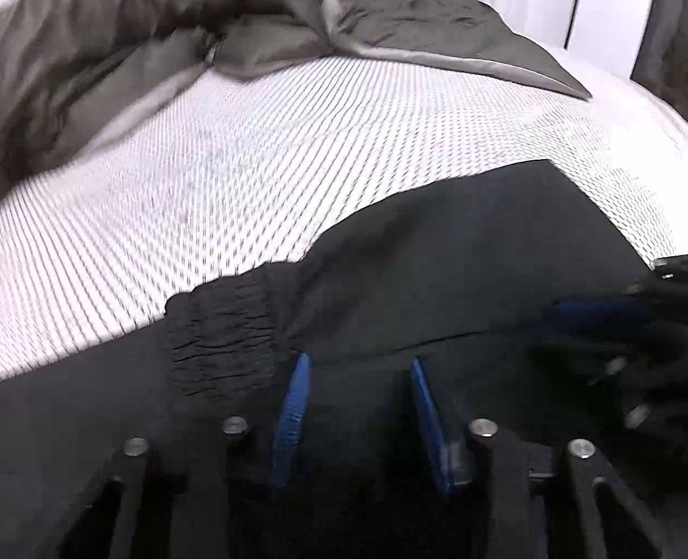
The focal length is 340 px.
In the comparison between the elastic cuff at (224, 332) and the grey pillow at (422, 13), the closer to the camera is the elastic cuff.
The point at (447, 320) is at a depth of 6 in.
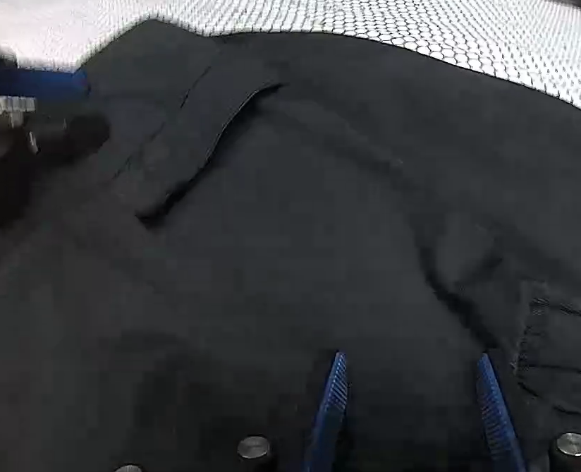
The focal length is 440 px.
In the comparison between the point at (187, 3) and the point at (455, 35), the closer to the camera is the point at (455, 35).
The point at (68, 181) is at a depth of 8 in.
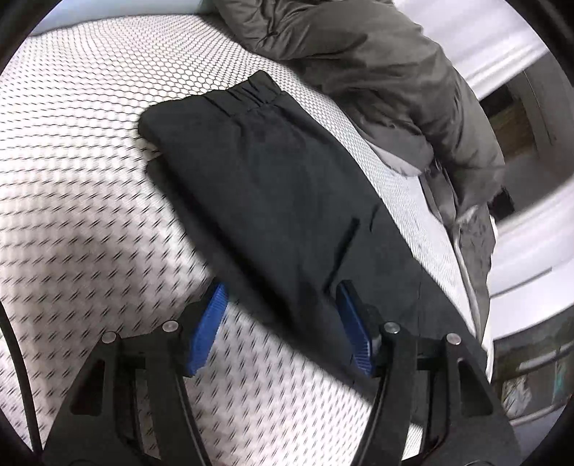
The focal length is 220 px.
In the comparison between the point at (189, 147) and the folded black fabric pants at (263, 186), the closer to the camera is the point at (189, 147).
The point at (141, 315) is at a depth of 4 in.
